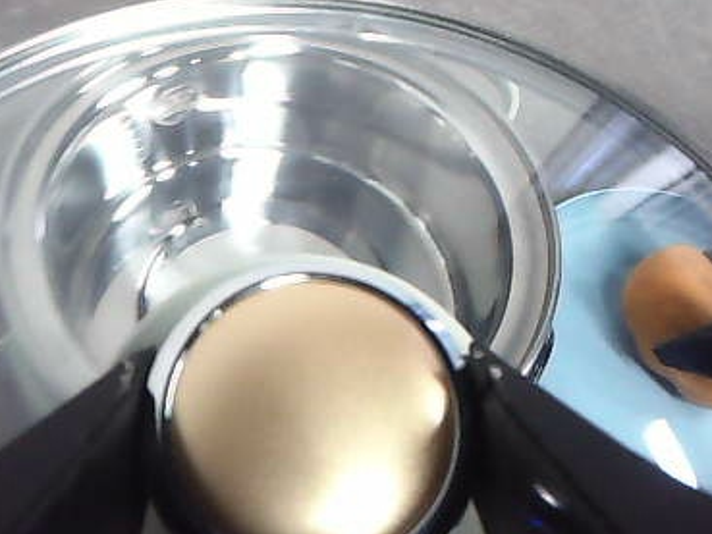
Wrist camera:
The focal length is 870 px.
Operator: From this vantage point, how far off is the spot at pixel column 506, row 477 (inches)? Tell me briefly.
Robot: That's 4.3 inches.
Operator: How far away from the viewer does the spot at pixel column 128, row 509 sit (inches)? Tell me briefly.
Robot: 4.4 inches.
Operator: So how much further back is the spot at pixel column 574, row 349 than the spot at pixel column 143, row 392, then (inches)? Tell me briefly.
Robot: Estimated 15.5 inches.
